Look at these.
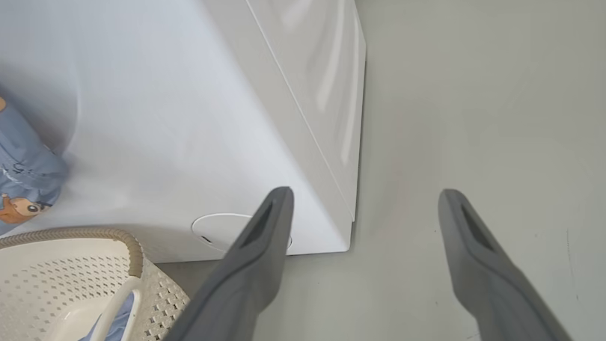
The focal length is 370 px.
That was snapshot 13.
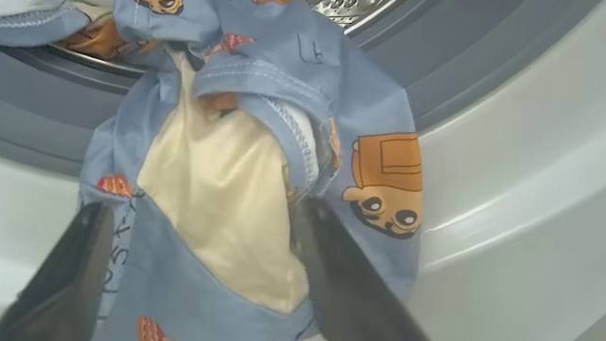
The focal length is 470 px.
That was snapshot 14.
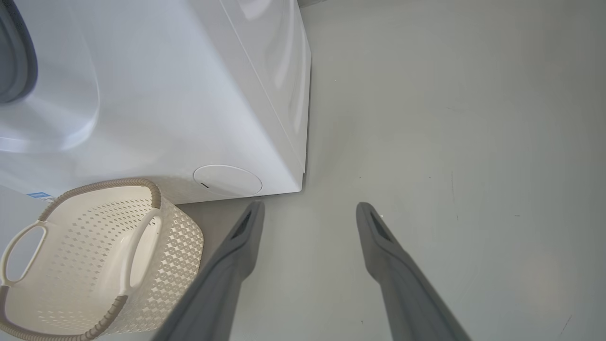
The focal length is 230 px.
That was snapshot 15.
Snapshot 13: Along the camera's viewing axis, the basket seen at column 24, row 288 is fifty-one centimetres out.
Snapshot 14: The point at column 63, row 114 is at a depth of eighteen centimetres.
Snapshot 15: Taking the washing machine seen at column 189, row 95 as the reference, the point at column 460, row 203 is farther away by ten centimetres.
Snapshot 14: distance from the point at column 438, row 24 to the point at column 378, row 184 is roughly seven centimetres
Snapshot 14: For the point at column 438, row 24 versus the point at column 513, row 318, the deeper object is the point at column 513, row 318.
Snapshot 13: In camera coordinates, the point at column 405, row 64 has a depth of fifty-eight centimetres.
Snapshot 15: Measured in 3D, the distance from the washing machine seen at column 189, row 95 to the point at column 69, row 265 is forty-four centimetres.
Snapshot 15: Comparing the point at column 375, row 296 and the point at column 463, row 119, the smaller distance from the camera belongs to the point at column 375, row 296.
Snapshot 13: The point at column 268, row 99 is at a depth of twenty-five centimetres.
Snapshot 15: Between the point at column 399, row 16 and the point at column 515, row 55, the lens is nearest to the point at column 515, row 55.
